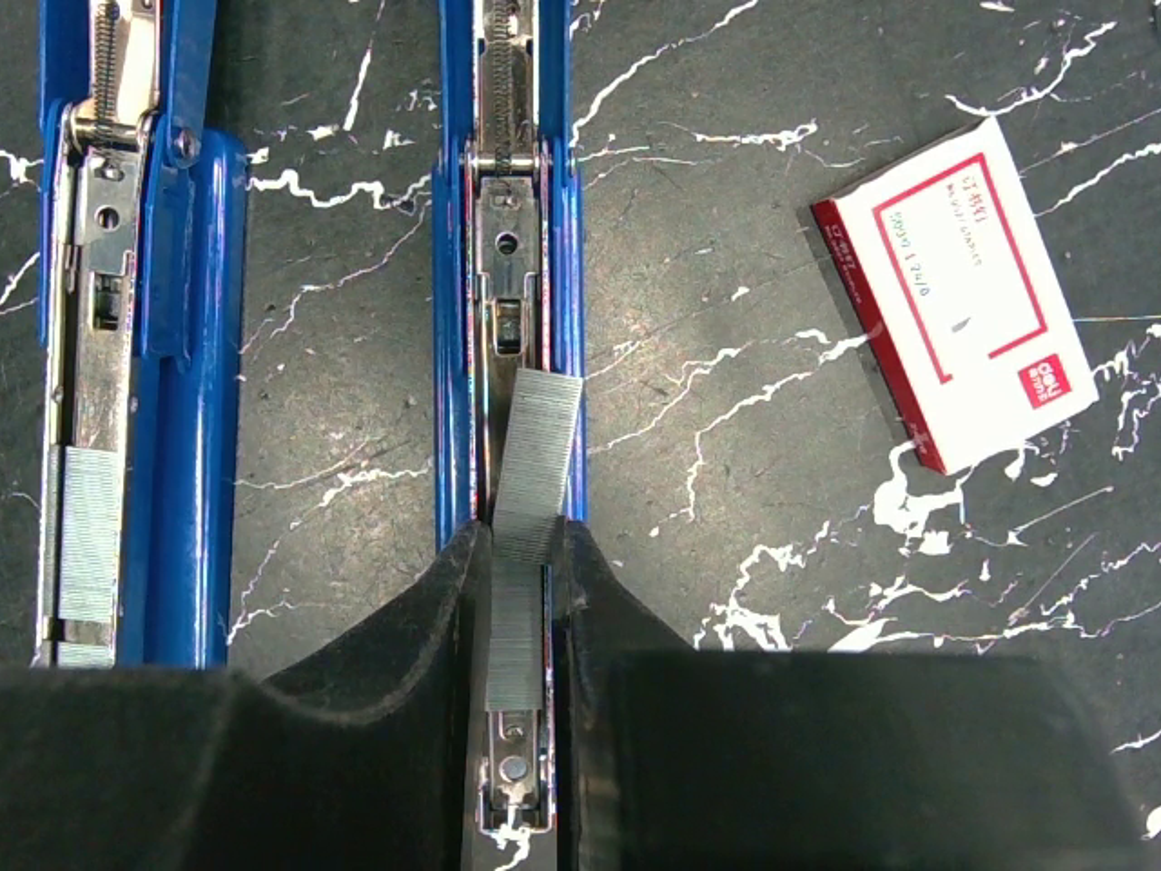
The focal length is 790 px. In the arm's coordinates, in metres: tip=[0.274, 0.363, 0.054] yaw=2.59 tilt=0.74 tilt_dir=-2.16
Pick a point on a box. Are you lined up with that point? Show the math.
Box: at (933, 240)
Where the gripper would land, going straight down: (523, 497)
Error right in the image ≈ 0.089 m
Error up in the image ≈ 0.058 m
Image right, in the arm's axes = (cos(yaw), sin(yaw)) = (cos(2.59), sin(2.59)) = (-0.852, 0.524)
Image up, in the arm's axes = (-sin(yaw), cos(yaw)) = (-0.524, -0.852)
Move = error right * image right + error up * image up = 0.089 * (-0.852, 0.524) + 0.058 * (-0.524, -0.852) = (-0.106, -0.003) m
Goal = tip + move = (0.274, 0.363) + (-0.106, -0.003) = (0.168, 0.360) m
Length of the move = sqrt((-0.106)^2 + (-0.003)^2) = 0.106 m
Lined up (within 0.02 m)? 0.106 >= 0.02, so no
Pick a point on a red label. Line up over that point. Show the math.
Red label: at (1045, 381)
Where the gripper would land, going straight down: (523, 497)
Error right in the image ≈ 0.118 m
Error up in the image ≈ 0.028 m
Image right, in the arm's axes = (cos(yaw), sin(yaw)) = (cos(2.59), sin(2.59)) = (-0.852, 0.524)
Image up, in the arm's axes = (-sin(yaw), cos(yaw)) = (-0.524, -0.852)
Move = error right * image right + error up * image up = 0.118 * (-0.852, 0.524) + 0.028 * (-0.524, -0.852) = (-0.115, 0.038) m
Goal = tip + move = (0.274, 0.363) + (-0.115, 0.038) = (0.159, 0.401) m
Length of the move = sqrt((-0.115)^2 + 0.038^2) = 0.121 m
Already lined up (within 0.02 m)? 0.121 >= 0.02, so no
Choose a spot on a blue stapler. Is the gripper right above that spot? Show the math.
Blue stapler: at (142, 171)
Where the gripper would land, going straight down: (523, 497)
Error right in the image ≈ -0.069 m
Error up in the image ≈ 0.068 m
Image right, in the arm's axes = (cos(yaw), sin(yaw)) = (cos(2.59), sin(2.59)) = (-0.852, 0.524)
Image up, in the arm's axes = (-sin(yaw), cos(yaw)) = (-0.524, -0.852)
Move = error right * image right + error up * image up = -0.069 * (-0.852, 0.524) + 0.068 * (-0.524, -0.852) = (0.023, -0.094) m
Goal = tip + move = (0.274, 0.363) + (0.023, -0.094) = (0.297, 0.269) m
Length of the move = sqrt(0.023^2 + (-0.094)^2) = 0.097 m
Lined up (within 0.02 m)? 0.097 >= 0.02, so no
